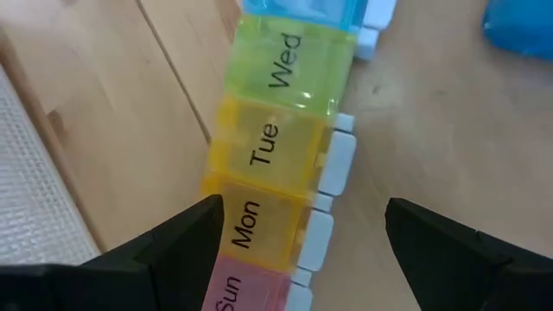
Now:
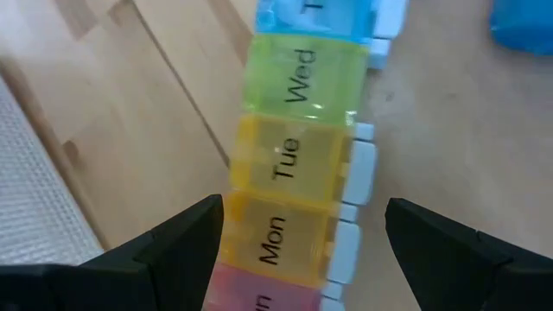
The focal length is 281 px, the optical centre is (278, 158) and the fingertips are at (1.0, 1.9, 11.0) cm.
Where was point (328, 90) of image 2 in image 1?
[312, 77]
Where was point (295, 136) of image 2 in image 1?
[275, 123]
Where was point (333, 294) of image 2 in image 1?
[303, 280]
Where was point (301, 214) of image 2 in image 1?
[276, 201]
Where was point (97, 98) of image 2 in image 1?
[84, 70]
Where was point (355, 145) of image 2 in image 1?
[334, 136]
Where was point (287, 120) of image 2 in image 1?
[268, 106]
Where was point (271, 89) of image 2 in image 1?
[255, 72]
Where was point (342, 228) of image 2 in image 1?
[315, 217]
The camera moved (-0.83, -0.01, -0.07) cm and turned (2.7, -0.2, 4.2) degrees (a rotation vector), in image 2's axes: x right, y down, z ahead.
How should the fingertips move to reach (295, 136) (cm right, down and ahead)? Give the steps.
Same point in image 1: (275, 123)
Lens distortion: small
Corrected for the turn = (275, 123) rotated by (-2.7, 0.2, -4.2) degrees = (274, 137)
Parallax in x = 274 − 295 = -21 px
Pixels from centre = 274 − 278 = -4 px
Depth = (focal length × move right − pixels from centre × move ahead) ÷ parallax = (281 × (-0.83) − (-4) × (-0.07)) ÷ (-21) = (-233.23 − 0.28) ÷ (-21) = -233.51 ÷ (-21) = 11.1 cm
Right of the camera = (x − centre x) × depth ÷ focal length = (295 − 278) × 11.1 ÷ 281 = 0.7 cm
Down from the camera = (y − centre y) × depth ÷ focal length = (136 − 158) × 11.1 ÷ 281 = -0.9 cm
Offset = (right, down, depth) − fingertips = (0.7, -0.9, 11.1) − (1.0, 1.9, 11.0) = (-0.3, -2.8, 0.1) cm
Between the fingers? no
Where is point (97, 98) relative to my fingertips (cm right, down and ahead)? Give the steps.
Same point in image 1: (84, 70)
Lens distortion: small
Corrected for the turn = (84, 70) rotated by (-2.7, 0.2, -4.2) degrees = (82, 99)
Parallax in x = 82 − 97 = -15 px
Pixels from centre = 82 − 278 = -196 px
Depth = (focal length × move right − pixels from centre × move ahead) ÷ parallax = (281 × (-0.83) − (-196) × (-0.07)) ÷ (-15) = (-233.23 − 13.72) ÷ (-15) = -246.95 ÷ (-15) = 16.5 cm
Right of the camera ≈ -10.8 cm
Down from the camera ≈ -3.5 cm
Offset = (right, down, depth) − fingertips = (-10.8, -3.5, 16.5) − (1.0, 1.9, 11.0) = (-11.8, -5.4, 5.5) cm
Between the fingers? no
